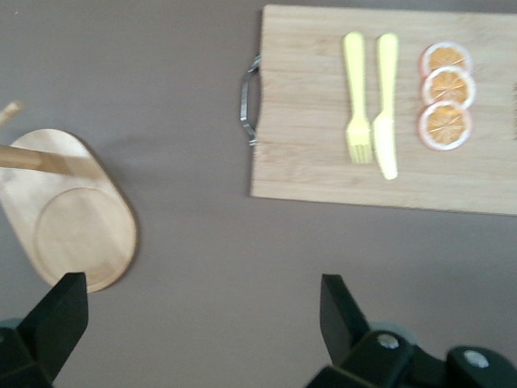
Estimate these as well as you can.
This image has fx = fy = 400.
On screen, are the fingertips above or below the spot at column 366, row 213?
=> below
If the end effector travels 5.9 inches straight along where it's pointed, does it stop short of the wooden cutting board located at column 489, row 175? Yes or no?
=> yes
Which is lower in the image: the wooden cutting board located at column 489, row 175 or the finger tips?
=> the finger tips
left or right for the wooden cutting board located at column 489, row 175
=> right
